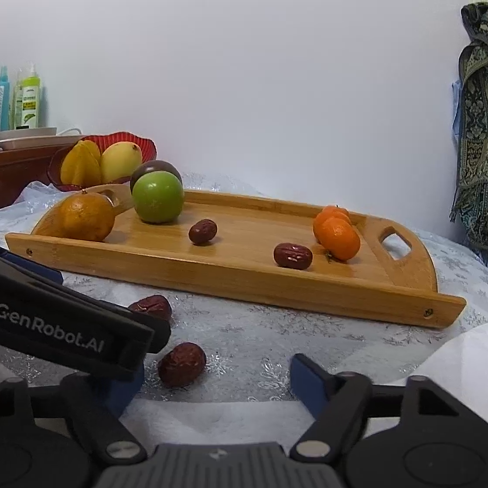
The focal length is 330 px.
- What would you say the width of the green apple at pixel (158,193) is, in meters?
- 0.057 meters
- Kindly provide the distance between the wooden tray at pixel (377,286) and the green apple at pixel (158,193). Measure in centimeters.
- 23.4 centimeters
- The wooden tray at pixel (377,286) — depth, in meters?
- 0.202 meters
